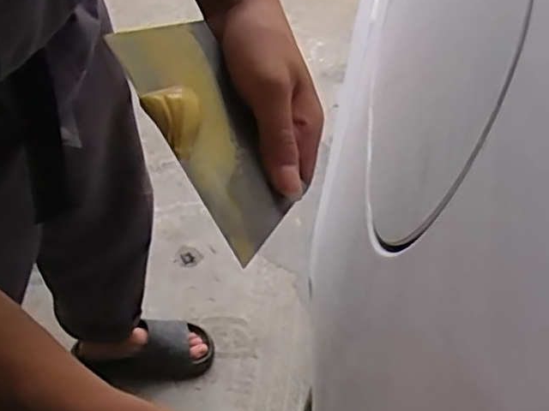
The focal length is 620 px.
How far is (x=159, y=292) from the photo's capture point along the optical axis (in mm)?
1436

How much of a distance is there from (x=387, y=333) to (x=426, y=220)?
53mm

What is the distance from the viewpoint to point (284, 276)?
1.465 m

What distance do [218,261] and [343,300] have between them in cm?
115.4

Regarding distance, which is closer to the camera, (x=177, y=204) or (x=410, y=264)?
(x=410, y=264)

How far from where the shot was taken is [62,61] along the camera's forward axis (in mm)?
512

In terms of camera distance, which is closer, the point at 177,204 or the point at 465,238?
the point at 465,238

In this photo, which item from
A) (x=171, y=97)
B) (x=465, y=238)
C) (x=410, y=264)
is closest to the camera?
(x=465, y=238)

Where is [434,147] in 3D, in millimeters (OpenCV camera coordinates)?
(70, -25, 273)

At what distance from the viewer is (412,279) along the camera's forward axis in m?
0.257

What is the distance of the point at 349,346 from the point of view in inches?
12.45

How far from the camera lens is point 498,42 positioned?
9.40 inches

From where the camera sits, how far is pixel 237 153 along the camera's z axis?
0.336 metres

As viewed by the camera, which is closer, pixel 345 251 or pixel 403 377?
pixel 403 377

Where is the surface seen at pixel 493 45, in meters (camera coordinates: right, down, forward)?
(0.084, -0.062, 0.243)

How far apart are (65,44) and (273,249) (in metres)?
1.029

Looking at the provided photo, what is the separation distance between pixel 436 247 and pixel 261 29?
0.175 m

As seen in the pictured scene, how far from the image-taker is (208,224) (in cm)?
156.2

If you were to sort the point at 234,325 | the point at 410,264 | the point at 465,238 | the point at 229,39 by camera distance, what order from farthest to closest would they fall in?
the point at 234,325 > the point at 229,39 > the point at 410,264 > the point at 465,238

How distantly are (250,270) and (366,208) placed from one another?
110.9 centimetres

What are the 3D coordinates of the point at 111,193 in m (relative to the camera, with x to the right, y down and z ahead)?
(-0.226, -0.016, 0.864)

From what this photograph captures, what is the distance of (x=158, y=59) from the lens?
1.078 feet

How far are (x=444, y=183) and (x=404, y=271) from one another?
0.140 ft
